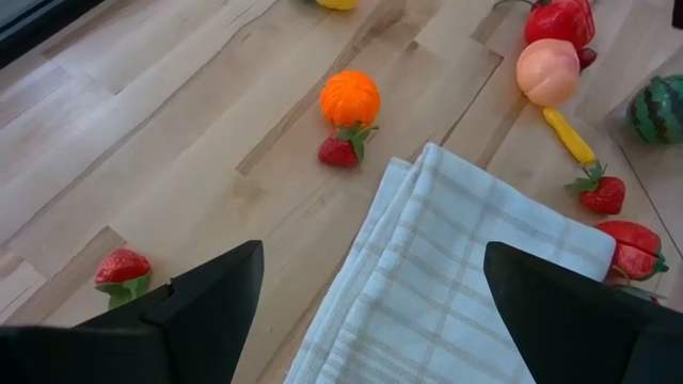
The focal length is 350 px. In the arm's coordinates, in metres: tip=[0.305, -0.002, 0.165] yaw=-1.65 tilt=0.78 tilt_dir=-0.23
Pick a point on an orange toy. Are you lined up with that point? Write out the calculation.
Orange toy: pixel (349, 95)
Where the gripper would land if lowered straight down: (332, 306)
Error right in the picture ≈ 0.012 m
Error up in the picture ≈ 0.166 m
Picture right, in the arm's axes = (cos(yaw), sin(yaw)) = (cos(-1.65), sin(-1.65)) = (-0.079, -0.997)
Picture up, in the arm's axes = (-sin(yaw), cos(yaw)) = (0.997, -0.079)
Move = error right * picture right + error up * picture up = 0.012 * (-0.079, -0.997) + 0.166 * (0.997, -0.079) = (0.165, -0.025) m
Target = tip + move = (0.305, -0.002) + (0.165, -0.025) = (0.470, -0.027) m
Length of the move = sqrt(0.165^2 + (-0.025)^2) = 0.167 m
Lined up (within 0.02 m)? 0.167 >= 0.02, so no
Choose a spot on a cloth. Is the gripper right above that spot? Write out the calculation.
Cloth: pixel (409, 326)
Where the gripper would land if lowered straight down: (332, 306)
Error right in the picture ≈ 0.053 m
Error up in the picture ≈ -0.013 m
Picture right, in the arm's axes = (cos(yaw), sin(yaw)) = (cos(-1.65), sin(-1.65)) = (-0.079, -0.997)
Picture up, in the arm's axes = (-sin(yaw), cos(yaw)) = (0.997, -0.079)
Move = error right * picture right + error up * picture up = 0.053 * (-0.079, -0.997) + (-0.013) * (0.997, -0.079) = (-0.017, -0.052) m
Target = tip + move = (0.305, -0.002) + (-0.017, -0.052) = (0.288, -0.054) m
Length of the move = sqrt((-0.017)^2 + (-0.052)^2) = 0.055 m
Lined up (within 0.02 m)? 0.055 >= 0.02, so no
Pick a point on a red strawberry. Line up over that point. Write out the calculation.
Red strawberry: pixel (601, 188)
Where the gripper would land if lowered straight down: (332, 306)
Error right in the picture ≈ 0.226 m
Error up in the picture ≈ 0.095 m
Picture right, in the arm's axes = (cos(yaw), sin(yaw)) = (cos(-1.65), sin(-1.65)) = (-0.079, -0.997)
Picture up, in the arm's axes = (-sin(yaw), cos(yaw)) = (0.997, -0.079)
Move = error right * picture right + error up * picture up = 0.226 * (-0.079, -0.997) + 0.095 * (0.997, -0.079) = (0.077, -0.233) m
Target = tip + move = (0.305, -0.002) + (0.077, -0.233) = (0.382, -0.235) m
Length of the move = sqrt(0.077^2 + (-0.233)^2) = 0.245 m
Lined up to begin with (within 0.02 m)? 0.245 >= 0.02, so no
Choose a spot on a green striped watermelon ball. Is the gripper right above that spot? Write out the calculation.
Green striped watermelon ball: pixel (655, 110)
Where the gripper would land if lowered straight down: (332, 306)
Error right in the picture ≈ 0.288 m
Error up in the picture ≈ 0.167 m
Picture right, in the arm's axes = (cos(yaw), sin(yaw)) = (cos(-1.65), sin(-1.65)) = (-0.079, -0.997)
Picture up, in the arm's axes = (-sin(yaw), cos(yaw)) = (0.997, -0.079)
Move = error right * picture right + error up * picture up = 0.288 * (-0.079, -0.997) + 0.167 * (0.997, -0.079) = (0.144, -0.300) m
Target = tip + move = (0.305, -0.002) + (0.144, -0.300) = (0.449, -0.302) m
Length of the move = sqrt(0.144^2 + (-0.300)^2) = 0.333 m
Lined up (within 0.02 m)? 0.333 >= 0.02, so no
